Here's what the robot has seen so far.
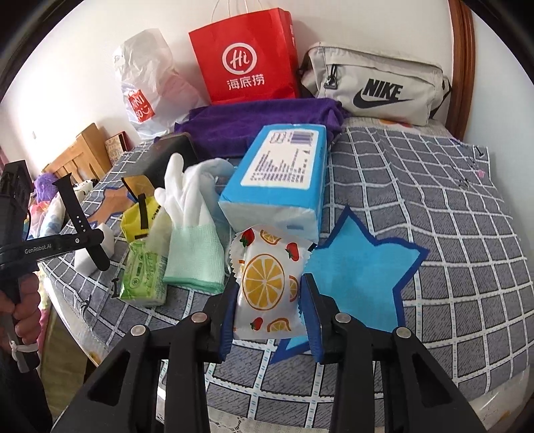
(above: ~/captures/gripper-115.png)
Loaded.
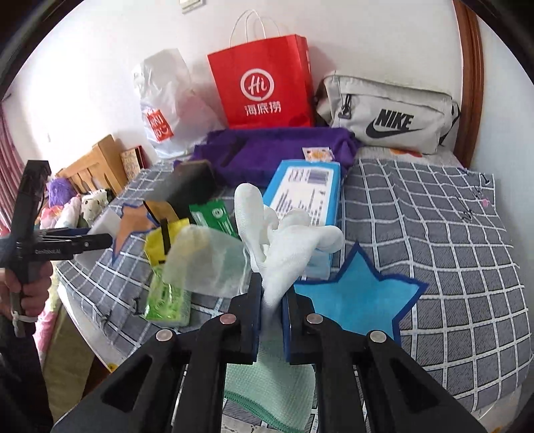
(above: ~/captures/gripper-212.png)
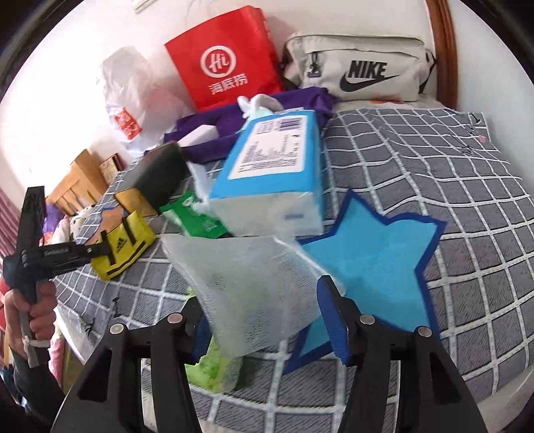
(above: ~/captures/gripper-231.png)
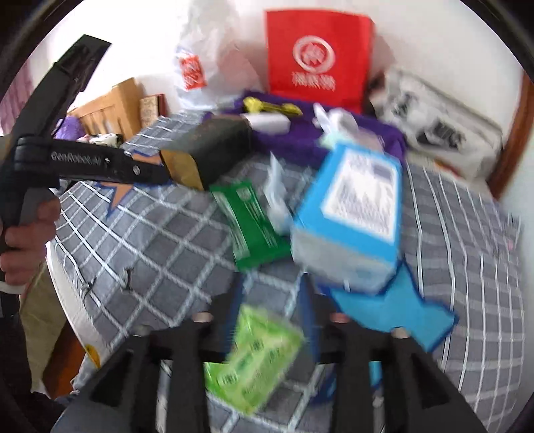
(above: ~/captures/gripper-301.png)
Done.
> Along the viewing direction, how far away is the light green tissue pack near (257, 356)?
0.12 m
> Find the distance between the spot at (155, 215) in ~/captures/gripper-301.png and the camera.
0.23 m
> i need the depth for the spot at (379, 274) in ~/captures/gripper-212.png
0.20 m
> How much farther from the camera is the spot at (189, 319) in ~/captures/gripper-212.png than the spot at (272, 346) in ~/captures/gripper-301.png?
0.08 m
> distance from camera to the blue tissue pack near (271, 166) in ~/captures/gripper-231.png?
0.16 m
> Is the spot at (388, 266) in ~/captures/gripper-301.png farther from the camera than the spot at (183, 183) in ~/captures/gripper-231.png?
no
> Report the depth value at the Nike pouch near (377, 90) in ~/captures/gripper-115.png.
0.32 m
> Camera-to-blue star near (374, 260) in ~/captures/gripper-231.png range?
0.14 m
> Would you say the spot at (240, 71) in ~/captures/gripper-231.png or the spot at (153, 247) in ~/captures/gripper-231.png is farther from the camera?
the spot at (240, 71) in ~/captures/gripper-231.png
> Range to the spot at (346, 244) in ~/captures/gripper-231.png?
0.16 m
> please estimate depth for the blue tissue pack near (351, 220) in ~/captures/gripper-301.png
0.15 m
